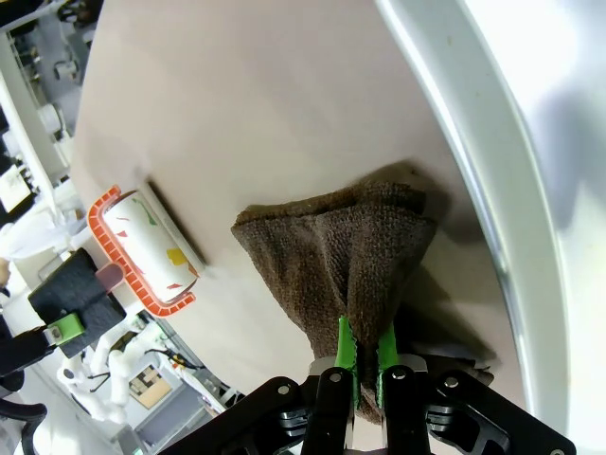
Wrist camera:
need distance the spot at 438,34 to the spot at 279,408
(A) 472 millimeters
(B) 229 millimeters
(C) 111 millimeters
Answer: (C)
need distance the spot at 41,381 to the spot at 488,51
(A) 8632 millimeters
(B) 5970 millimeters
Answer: (B)
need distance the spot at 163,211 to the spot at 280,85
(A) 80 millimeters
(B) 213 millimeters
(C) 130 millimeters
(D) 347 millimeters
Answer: (B)
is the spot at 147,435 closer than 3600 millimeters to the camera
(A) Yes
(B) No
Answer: (B)
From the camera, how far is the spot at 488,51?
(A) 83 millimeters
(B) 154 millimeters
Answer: (A)
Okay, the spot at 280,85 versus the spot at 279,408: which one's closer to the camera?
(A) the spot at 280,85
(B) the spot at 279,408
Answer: (B)
